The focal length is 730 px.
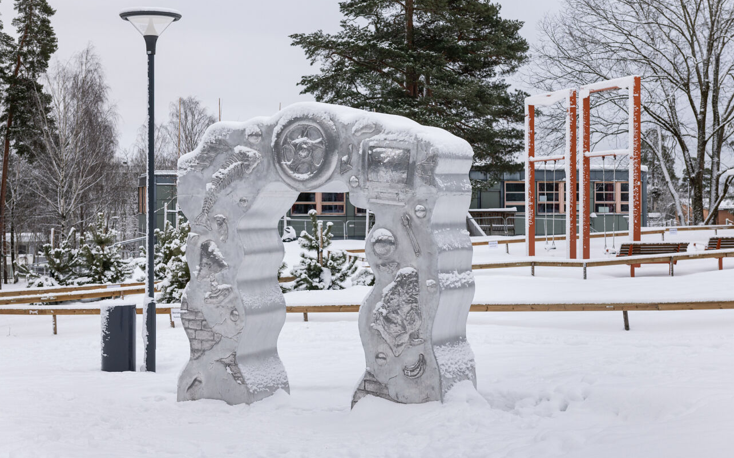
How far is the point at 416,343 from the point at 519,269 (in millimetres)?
11552

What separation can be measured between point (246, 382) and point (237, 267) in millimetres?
1085

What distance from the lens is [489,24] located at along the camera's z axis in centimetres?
2348

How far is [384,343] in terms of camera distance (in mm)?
6294

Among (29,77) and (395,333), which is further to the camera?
(29,77)

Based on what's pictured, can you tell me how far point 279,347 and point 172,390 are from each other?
283cm

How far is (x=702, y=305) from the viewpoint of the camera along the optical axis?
32.3 feet

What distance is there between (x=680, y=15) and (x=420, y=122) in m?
11.5

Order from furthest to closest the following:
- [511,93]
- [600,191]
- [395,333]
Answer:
[600,191], [511,93], [395,333]

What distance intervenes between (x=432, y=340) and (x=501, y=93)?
1890cm

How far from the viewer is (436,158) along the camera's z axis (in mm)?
6096

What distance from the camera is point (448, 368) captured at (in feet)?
20.5

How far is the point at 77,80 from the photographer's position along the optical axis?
28.7 meters

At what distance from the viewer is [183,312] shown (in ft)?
23.3

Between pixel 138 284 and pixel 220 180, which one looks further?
pixel 138 284

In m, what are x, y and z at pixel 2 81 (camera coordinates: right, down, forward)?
(-13.19, -5.33, 26.29)

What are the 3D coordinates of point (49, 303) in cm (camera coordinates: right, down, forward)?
(-662, 155, 1518)

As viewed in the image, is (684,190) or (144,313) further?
(684,190)

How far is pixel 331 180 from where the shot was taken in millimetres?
6542

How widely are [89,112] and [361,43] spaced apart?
43.4 ft

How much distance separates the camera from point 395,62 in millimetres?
22059

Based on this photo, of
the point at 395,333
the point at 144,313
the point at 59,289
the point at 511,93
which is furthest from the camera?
the point at 511,93

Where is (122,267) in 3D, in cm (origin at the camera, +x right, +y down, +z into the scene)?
(-594, 94, 1770)
